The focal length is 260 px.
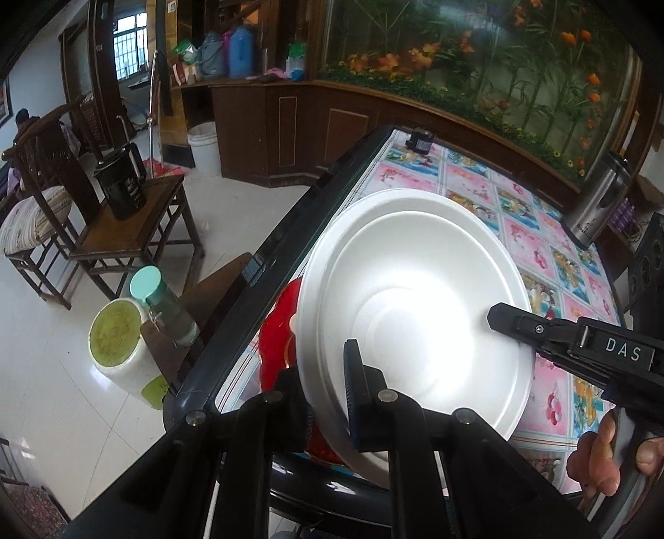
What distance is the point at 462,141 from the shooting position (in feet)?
3.46

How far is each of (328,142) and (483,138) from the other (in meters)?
0.89

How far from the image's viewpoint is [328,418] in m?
0.09

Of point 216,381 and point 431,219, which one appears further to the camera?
point 216,381

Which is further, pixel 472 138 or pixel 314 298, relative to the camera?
pixel 472 138

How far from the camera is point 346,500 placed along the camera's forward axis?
6.24 inches

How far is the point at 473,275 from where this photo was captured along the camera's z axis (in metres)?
0.15

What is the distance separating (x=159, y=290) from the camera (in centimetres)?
33.8

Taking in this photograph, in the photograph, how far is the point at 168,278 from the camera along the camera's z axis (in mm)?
1077

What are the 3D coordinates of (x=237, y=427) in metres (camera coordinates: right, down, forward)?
(-0.027, 0.043, 0.062)

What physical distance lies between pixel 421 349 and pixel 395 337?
0.068 feet

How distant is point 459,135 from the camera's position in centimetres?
103.8

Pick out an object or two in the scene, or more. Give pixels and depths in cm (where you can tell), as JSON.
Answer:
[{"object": "green-topped jar", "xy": [118, 348], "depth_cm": 53.8}, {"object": "dark-edged table", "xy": [266, 265], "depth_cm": 29.9}, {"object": "steel flask", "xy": [598, 199]}, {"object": "teal-capped bottle", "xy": [162, 307], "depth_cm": 35.5}]

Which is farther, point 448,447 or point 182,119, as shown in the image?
point 182,119

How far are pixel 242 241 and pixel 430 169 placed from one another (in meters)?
1.04

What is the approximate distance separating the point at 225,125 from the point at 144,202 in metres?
0.89

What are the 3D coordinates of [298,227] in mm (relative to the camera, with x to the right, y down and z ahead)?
(-41, -74, 343)

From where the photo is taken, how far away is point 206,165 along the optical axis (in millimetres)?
1580
